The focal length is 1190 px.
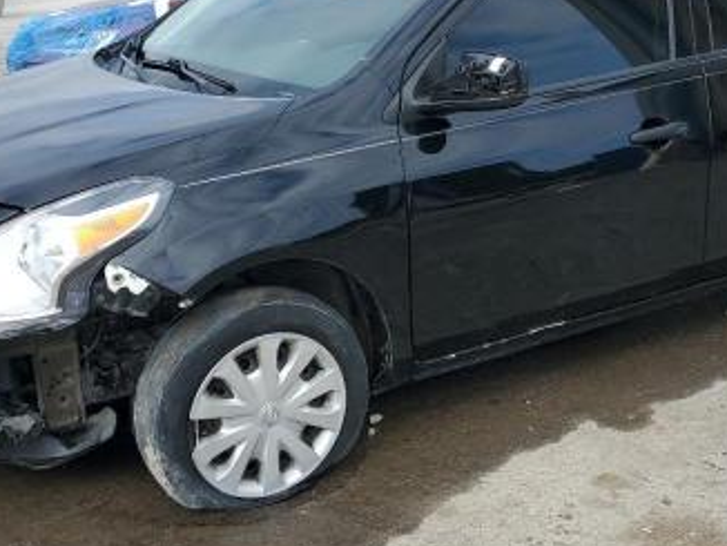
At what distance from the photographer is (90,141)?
3.35 m

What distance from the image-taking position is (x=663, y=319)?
500cm

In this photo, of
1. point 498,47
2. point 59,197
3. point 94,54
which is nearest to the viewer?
point 59,197

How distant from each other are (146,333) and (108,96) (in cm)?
94

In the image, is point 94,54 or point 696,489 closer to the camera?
point 696,489

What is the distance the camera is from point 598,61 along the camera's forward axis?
3.93 meters

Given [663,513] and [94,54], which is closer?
[663,513]

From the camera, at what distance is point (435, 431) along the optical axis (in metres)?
4.02

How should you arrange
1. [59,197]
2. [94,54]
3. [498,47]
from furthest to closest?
[94,54] → [498,47] → [59,197]

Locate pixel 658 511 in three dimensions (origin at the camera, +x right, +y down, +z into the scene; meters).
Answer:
(0.86, 0.69, 3.46)

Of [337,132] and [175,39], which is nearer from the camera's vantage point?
[337,132]

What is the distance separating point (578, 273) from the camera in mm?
3965

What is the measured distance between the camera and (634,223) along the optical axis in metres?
4.04

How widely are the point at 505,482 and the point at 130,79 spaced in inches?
71.8

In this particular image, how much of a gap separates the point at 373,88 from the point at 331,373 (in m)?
0.85

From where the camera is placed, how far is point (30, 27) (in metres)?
9.79

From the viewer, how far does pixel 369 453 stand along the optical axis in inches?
152

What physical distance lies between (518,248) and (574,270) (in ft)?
0.91

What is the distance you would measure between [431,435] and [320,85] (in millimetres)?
1235

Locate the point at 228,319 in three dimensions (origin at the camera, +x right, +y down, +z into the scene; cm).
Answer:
(-37, 13, 325)

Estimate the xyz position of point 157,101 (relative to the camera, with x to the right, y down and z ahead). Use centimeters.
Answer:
(-63, -53, 365)

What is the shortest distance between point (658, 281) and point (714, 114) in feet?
2.06

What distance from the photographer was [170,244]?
314cm
